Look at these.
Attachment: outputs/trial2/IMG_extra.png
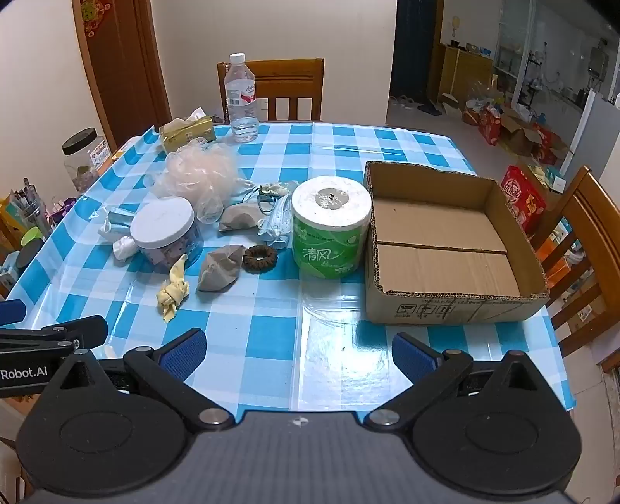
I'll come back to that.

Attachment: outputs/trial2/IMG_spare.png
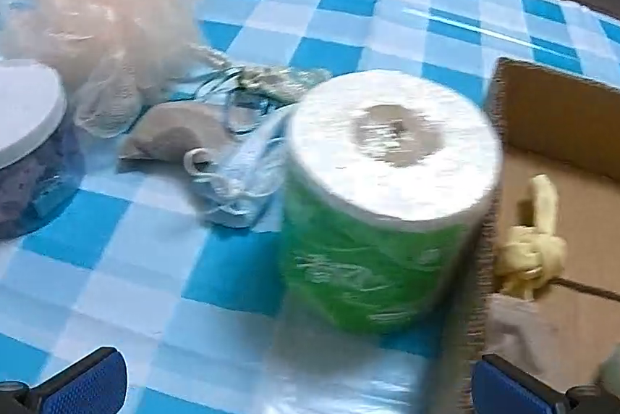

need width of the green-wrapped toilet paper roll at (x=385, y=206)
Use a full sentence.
Edge to edge, the green-wrapped toilet paper roll at (x=385, y=206) spans 9.1cm.
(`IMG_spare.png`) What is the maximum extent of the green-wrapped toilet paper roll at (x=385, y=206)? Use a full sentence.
From one end to the other, the green-wrapped toilet paper roll at (x=385, y=206) is roughly 13.7cm.
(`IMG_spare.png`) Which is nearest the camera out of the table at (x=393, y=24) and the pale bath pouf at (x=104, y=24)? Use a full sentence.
Between the table at (x=393, y=24) and the pale bath pouf at (x=104, y=24), the one closer to the camera is the pale bath pouf.
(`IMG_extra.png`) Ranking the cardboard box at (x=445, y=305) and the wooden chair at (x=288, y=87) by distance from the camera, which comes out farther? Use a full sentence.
Of the cardboard box at (x=445, y=305) and the wooden chair at (x=288, y=87), the more distant from the viewpoint is the wooden chair.
